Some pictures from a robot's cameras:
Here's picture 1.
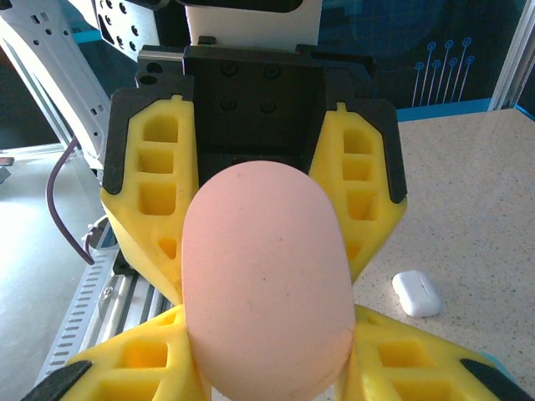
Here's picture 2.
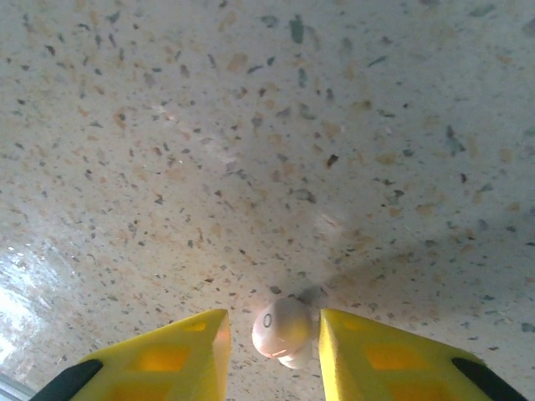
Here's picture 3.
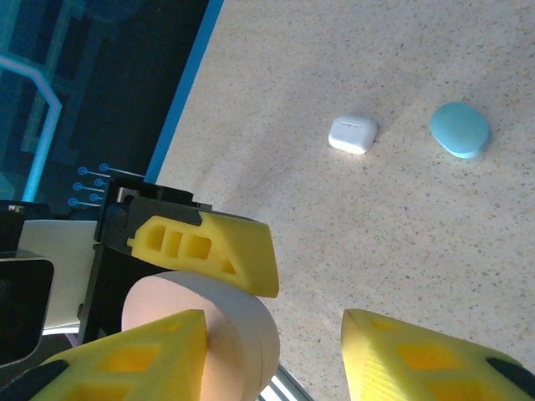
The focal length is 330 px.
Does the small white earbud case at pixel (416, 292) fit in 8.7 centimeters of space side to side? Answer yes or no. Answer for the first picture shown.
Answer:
Yes
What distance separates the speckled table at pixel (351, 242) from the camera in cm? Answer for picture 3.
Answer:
Roughly 39.7 centimeters
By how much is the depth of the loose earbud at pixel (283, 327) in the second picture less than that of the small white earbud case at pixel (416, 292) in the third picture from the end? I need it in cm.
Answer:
29.0 centimeters
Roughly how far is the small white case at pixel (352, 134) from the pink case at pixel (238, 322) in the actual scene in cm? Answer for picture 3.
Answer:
Roughly 34.1 centimeters
